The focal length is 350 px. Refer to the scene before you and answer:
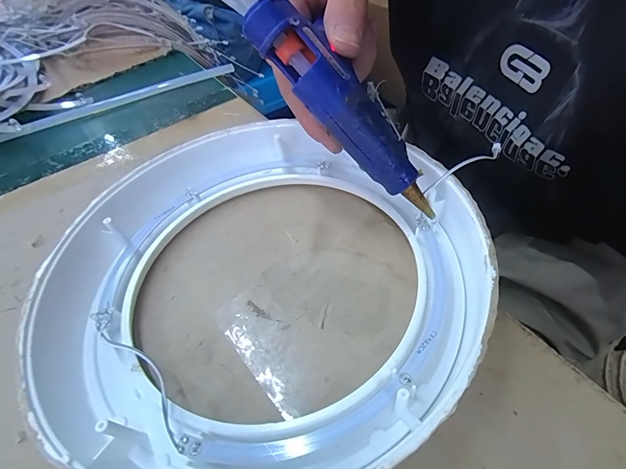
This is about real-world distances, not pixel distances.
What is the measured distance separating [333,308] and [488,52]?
8.88 inches

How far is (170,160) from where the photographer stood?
0.785 feet

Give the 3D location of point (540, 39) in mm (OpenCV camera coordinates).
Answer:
(154, -131, 225)

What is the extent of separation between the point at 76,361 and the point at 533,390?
216 mm

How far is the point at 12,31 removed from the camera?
1.357ft

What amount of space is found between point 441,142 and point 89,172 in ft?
0.985

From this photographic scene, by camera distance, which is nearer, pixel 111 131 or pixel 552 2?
pixel 552 2

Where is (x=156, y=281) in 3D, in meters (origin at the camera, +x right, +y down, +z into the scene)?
(-0.090, 0.028, 0.216)

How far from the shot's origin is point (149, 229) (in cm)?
22.4

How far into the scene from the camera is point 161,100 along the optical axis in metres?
0.357

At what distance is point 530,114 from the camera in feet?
0.792

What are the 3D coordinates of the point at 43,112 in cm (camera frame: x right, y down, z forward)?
(-24.3, -11.0, 35.6)

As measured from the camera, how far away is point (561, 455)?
5.06 inches

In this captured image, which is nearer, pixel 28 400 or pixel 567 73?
pixel 28 400

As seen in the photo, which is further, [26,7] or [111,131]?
[26,7]

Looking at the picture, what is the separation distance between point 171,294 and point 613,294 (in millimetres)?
359

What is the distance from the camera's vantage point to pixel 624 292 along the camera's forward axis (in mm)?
290

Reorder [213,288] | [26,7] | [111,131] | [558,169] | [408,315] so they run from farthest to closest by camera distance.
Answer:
[26,7] → [111,131] → [558,169] → [213,288] → [408,315]

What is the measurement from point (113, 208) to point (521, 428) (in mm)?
242

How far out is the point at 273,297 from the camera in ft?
0.643

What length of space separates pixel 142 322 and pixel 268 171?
12.1 centimetres

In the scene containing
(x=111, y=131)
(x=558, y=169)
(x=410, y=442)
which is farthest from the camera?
(x=111, y=131)

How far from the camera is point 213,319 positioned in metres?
0.194
